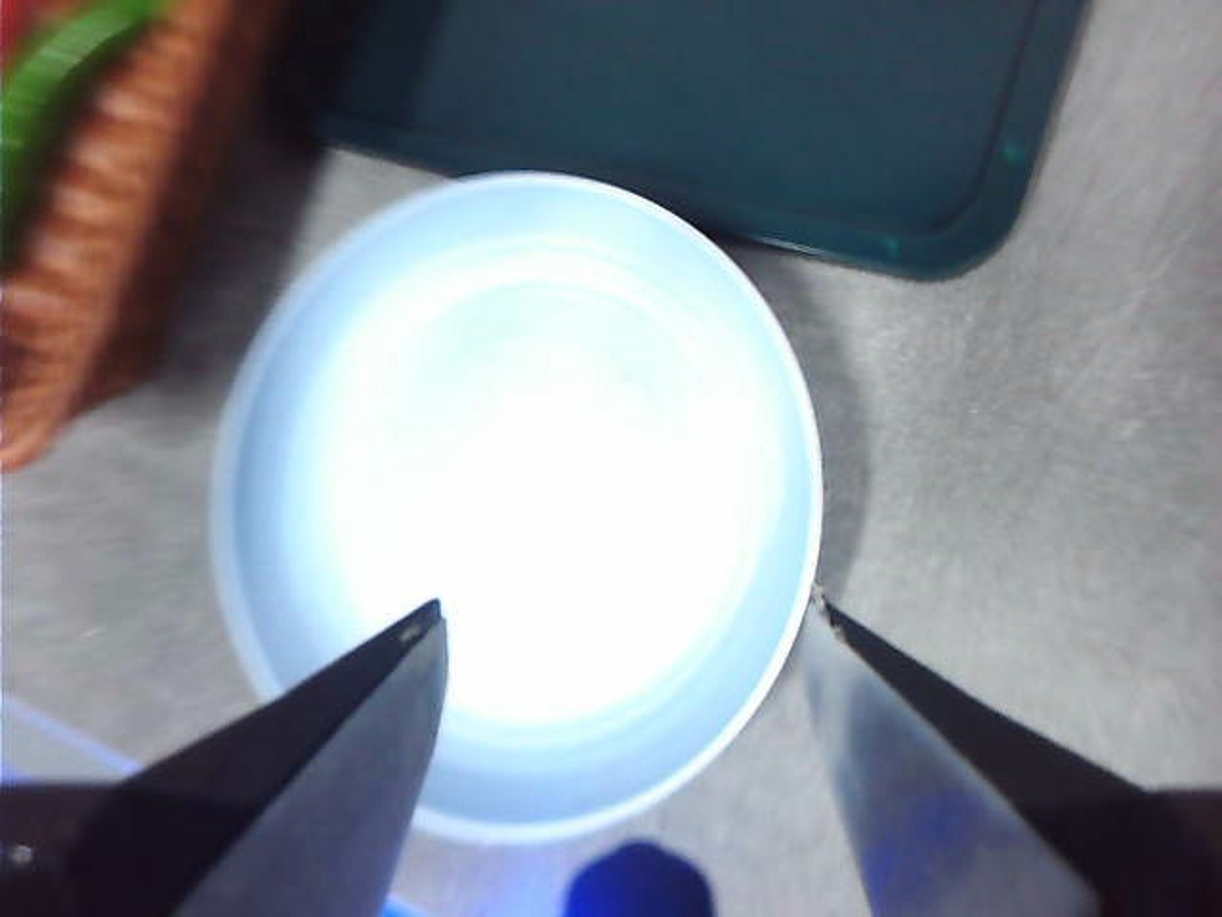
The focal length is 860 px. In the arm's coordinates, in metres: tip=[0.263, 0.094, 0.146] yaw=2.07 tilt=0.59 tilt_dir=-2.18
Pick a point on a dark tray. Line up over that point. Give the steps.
Dark tray: at (860, 132)
Spot straight below the gripper: (747, 605)
Offset right in the picture ≈ 0.037 m
Offset up in the picture ≈ 0.143 m
Picture right, in the arm's axes = (cos(yaw), sin(yaw)) = (cos(2.07), sin(2.07)) = (-0.479, 0.878)
Picture up, in the arm's axes = (-sin(yaw), cos(yaw)) = (-0.878, -0.479)
Move = offset right * picture right + offset up * picture up = 0.037 * (-0.479, 0.878) + 0.143 * (-0.878, -0.479) = (-0.143, -0.036) m
Target = tip + move = (0.263, 0.094) + (-0.143, -0.036) = (0.120, 0.058) m
Length of the move = sqrt((-0.143)^2 + (-0.036)^2) = 0.147 m
Lined up already (within 0.02 m)? 0.147 >= 0.02, so no
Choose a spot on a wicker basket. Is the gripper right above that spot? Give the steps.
Wicker basket: at (111, 228)
Spot straight below the gripper: (747, 605)
Offset right in the picture ≈ -0.185 m
Offset up in the picture ≈ 0.114 m
Picture right, in the arm's axes = (cos(yaw), sin(yaw)) = (cos(2.07), sin(2.07)) = (-0.479, 0.878)
Picture up, in the arm's axes = (-sin(yaw), cos(yaw)) = (-0.878, -0.479)
Move = offset right * picture right + offset up * picture up = -0.185 * (-0.479, 0.878) + 0.114 * (-0.878, -0.479) = (-0.011, -0.217) m
Target = tip + move = (0.263, 0.094) + (-0.011, -0.217) = (0.252, -0.123) m
Length of the move = sqrt((-0.011)^2 + (-0.217)^2) = 0.217 m
Lined up (within 0.02 m)? 0.217 >= 0.02, so no
